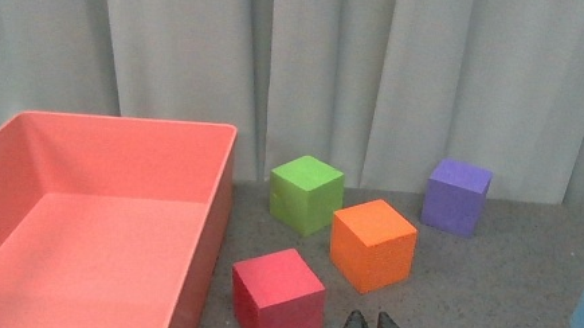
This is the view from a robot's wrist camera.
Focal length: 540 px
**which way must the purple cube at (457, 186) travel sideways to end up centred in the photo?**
left

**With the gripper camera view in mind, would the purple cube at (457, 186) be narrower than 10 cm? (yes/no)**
yes

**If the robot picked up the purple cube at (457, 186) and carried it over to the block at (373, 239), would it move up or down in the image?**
down

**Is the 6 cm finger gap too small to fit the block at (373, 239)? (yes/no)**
yes

